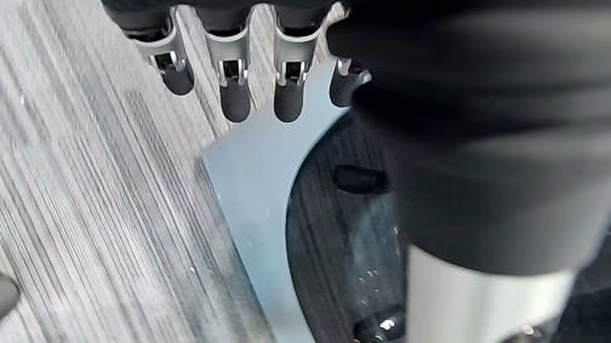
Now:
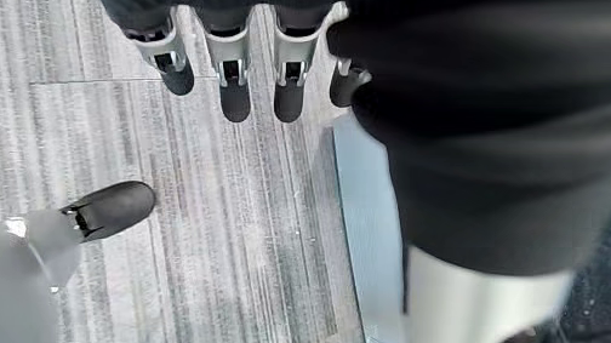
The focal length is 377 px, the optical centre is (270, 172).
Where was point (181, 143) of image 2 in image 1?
[36, 219]
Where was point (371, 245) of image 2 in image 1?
[262, 265]
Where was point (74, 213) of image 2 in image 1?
out of view
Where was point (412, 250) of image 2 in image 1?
on the gripper
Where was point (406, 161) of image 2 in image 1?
on the gripper
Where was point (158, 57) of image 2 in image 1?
on the gripper
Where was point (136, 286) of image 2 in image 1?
out of view
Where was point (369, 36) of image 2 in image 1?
on the gripper
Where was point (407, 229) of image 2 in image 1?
on the gripper
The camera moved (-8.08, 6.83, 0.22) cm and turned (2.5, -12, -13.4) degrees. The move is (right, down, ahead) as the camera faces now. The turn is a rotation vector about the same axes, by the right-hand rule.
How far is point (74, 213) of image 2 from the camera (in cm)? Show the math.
Match in image 1: out of view, so can't triangulate
Depth by eye ≈ 50.7 cm
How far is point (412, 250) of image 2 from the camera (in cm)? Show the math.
Match in image 1: it moves with the camera, so can't triangulate
Depth by eye ≈ 8.3 cm
